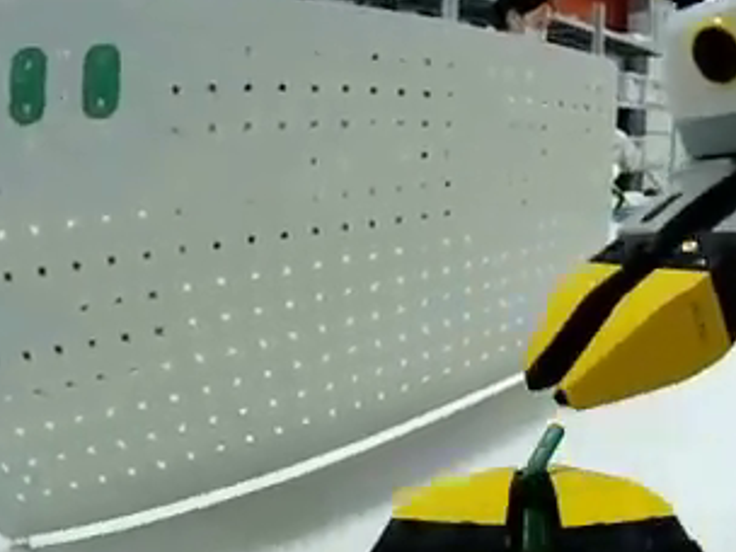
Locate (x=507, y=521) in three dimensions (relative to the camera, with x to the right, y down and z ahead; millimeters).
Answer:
(22, 45, 84)

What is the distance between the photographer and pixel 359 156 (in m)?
0.387

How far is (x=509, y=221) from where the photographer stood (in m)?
0.490

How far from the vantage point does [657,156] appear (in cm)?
411.2

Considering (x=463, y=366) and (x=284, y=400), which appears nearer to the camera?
(x=284, y=400)

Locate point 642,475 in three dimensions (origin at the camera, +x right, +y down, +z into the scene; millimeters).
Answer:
(220, 178, 368)

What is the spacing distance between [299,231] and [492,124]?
20.9 cm

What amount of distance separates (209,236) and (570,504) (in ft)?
1.001

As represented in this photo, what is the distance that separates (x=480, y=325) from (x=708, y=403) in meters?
0.267

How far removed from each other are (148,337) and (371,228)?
0.633 ft

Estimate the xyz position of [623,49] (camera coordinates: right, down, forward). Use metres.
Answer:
(2.213, -2.055, 3.856)

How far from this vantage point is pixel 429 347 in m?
0.472

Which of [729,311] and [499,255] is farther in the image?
[499,255]

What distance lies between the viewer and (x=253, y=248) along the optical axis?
1.184 ft

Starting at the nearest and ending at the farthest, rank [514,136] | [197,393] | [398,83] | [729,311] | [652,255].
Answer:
[729,311]
[652,255]
[197,393]
[398,83]
[514,136]

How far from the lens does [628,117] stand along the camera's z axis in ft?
13.393

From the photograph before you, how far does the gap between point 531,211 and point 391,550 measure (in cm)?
47.3

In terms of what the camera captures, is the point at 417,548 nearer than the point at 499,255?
Yes

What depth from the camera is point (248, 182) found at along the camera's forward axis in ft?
1.136

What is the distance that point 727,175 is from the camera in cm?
15.3

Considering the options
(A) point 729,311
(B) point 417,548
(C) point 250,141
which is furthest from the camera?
(C) point 250,141

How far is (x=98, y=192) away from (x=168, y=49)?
9.8cm

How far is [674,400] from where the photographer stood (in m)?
0.467
